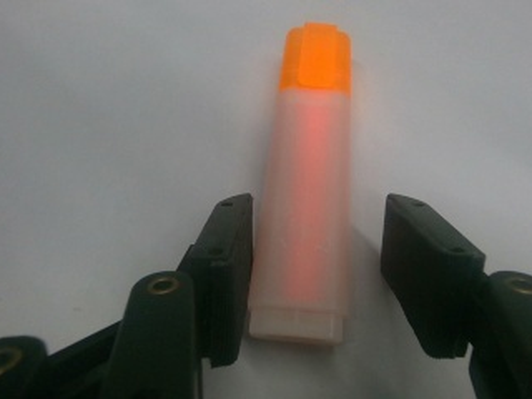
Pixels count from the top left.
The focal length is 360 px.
Query: In this image, is the orange-capped highlighter narrower than 2 inches?
Result: Yep.
